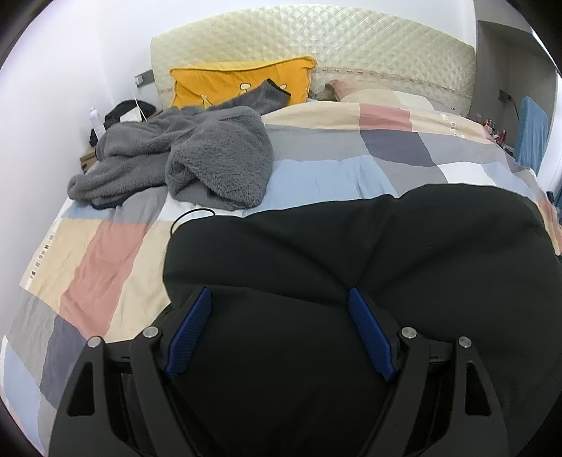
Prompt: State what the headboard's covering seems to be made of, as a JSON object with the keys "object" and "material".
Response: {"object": "headboard covering", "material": "quilted fabric or faux leather"}

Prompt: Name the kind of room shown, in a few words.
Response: A bedroom

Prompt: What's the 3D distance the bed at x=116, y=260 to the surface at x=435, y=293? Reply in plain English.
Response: Looks like 40.5cm.

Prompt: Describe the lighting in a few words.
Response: Bright and fairly even

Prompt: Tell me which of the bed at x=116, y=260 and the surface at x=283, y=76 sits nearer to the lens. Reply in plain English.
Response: The bed at x=116, y=260 is closer to the camera.

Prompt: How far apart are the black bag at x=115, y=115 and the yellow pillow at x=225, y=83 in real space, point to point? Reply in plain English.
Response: About 78.6cm apart.

